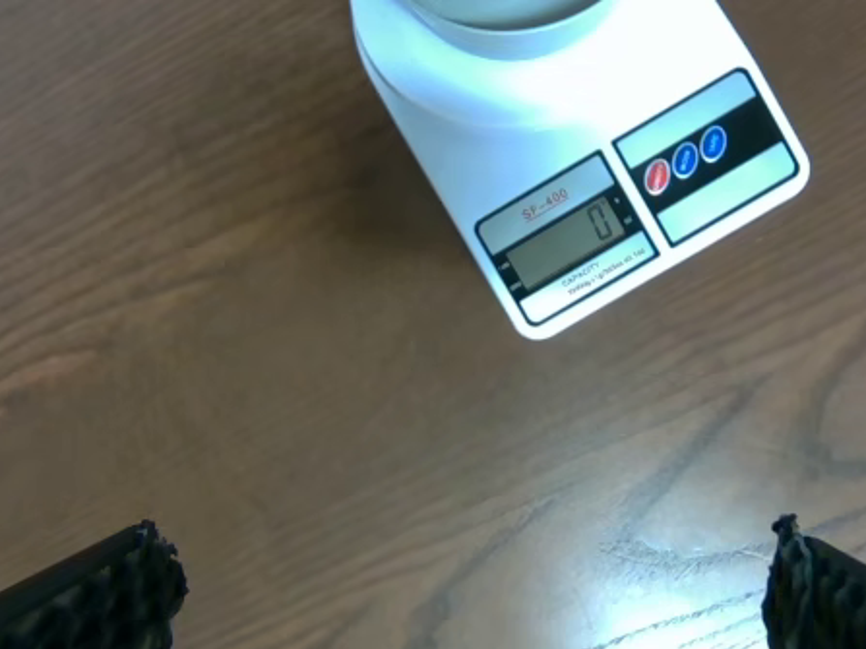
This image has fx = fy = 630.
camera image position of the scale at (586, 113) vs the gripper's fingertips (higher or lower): Higher
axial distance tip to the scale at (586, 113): 23cm
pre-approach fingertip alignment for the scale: Right 5cm / up 4cm
